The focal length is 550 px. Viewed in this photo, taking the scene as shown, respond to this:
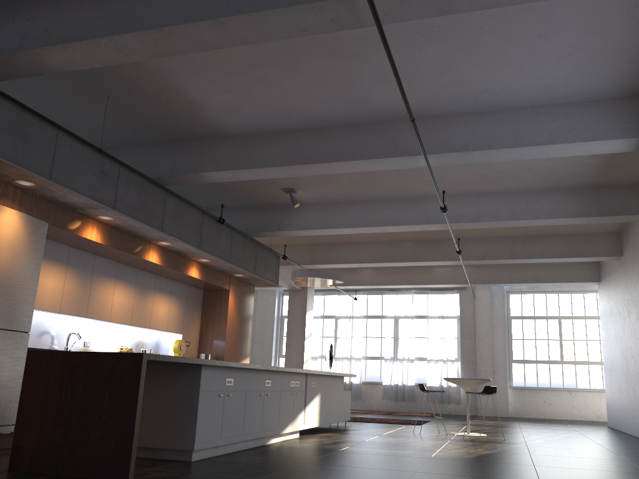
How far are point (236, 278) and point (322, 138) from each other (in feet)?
14.9

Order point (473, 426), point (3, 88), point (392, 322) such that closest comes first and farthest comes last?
point (3, 88) → point (473, 426) → point (392, 322)

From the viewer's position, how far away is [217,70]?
231 inches

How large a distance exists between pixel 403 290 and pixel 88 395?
1407 cm

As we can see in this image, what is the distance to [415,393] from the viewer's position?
17070 millimetres

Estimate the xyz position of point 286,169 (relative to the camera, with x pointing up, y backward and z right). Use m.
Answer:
(1.07, -7.21, -0.74)

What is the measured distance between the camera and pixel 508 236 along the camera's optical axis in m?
11.8

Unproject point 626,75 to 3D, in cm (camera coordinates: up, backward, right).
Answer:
(182, -569, 291)

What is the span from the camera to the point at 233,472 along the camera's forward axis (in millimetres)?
4769

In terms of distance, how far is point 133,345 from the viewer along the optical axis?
8.93 m

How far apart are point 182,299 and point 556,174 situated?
662 cm

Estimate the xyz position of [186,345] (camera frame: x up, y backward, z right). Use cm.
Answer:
(-170, -997, -282)

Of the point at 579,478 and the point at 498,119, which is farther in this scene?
the point at 498,119

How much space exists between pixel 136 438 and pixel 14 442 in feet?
3.68

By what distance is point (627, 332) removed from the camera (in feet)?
35.8

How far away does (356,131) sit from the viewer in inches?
273

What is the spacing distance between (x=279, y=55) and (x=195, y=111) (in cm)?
173

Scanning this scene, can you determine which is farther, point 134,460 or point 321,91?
point 321,91

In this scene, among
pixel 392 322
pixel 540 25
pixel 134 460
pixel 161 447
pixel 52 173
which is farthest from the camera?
pixel 392 322

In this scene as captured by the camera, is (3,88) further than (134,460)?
Yes

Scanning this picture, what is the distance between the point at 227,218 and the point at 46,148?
4919 millimetres

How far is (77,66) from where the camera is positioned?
497 cm

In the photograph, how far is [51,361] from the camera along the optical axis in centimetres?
459
